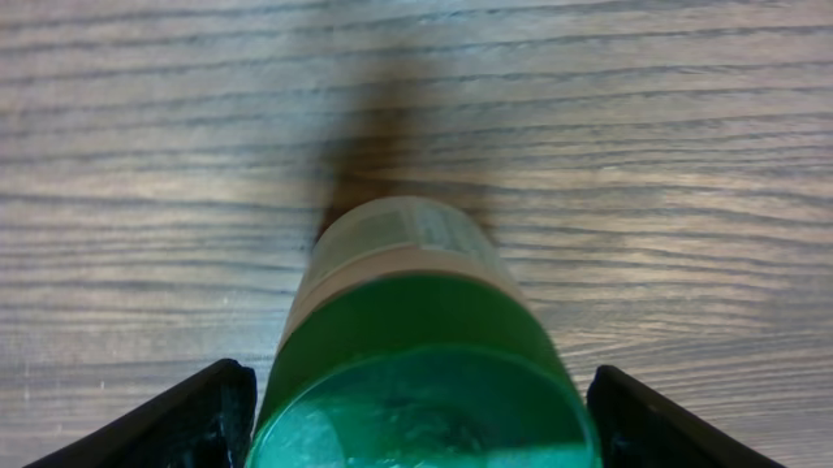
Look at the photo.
Question: What's the straight-line gap from fingertip to the green-capped bottle at pixel (410, 324)?
Answer: 26 millimetres.

